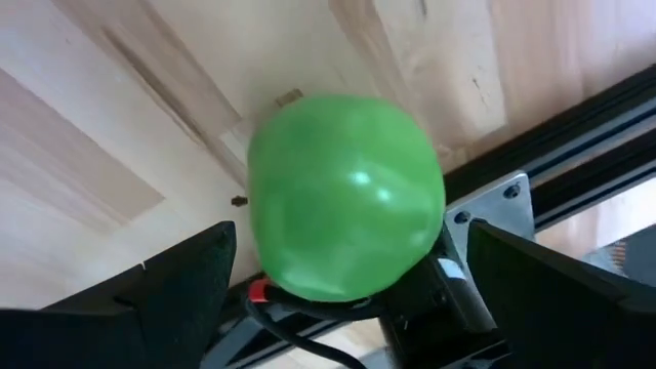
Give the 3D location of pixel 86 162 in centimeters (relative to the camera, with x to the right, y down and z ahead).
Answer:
(-10.6, -0.9, 14.7)

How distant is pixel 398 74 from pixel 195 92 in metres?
0.087

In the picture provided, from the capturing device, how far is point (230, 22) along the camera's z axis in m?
0.122

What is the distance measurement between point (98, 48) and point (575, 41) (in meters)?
0.204

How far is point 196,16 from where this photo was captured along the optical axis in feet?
0.390

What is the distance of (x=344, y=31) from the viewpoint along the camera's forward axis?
0.434 feet

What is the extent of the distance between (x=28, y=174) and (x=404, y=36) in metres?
0.173

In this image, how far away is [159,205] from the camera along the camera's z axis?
0.170 m

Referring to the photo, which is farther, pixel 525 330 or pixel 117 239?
pixel 117 239

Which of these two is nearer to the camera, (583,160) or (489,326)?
(489,326)

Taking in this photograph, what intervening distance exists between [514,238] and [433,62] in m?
0.089

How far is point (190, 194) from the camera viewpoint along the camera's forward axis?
16.9 centimetres

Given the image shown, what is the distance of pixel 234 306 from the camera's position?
0.210 metres

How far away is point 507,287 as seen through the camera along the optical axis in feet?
0.281

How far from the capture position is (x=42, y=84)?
0.123 metres

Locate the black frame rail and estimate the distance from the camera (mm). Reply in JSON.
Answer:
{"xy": [574, 163], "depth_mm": 188}

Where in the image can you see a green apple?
(343,200)

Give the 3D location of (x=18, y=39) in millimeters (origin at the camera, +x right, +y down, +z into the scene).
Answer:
(-105, -49, 113)

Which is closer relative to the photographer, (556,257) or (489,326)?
(556,257)
